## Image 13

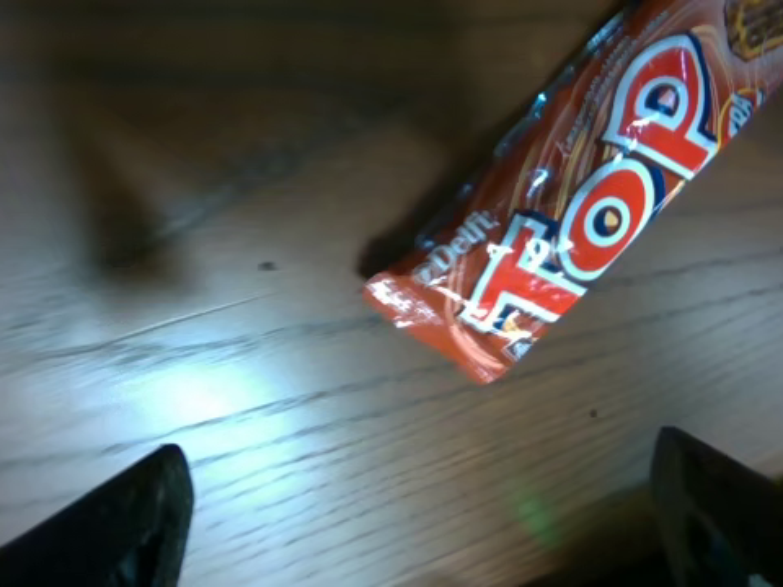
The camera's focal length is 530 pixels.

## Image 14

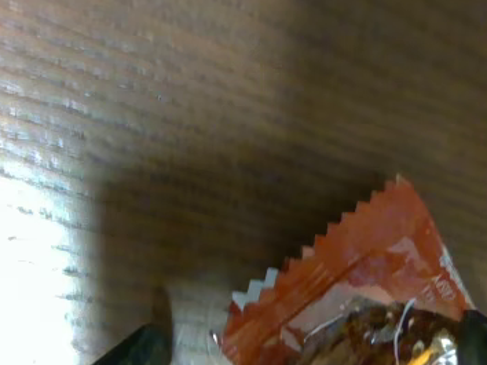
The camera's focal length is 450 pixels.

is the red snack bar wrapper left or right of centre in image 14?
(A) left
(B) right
(B) right
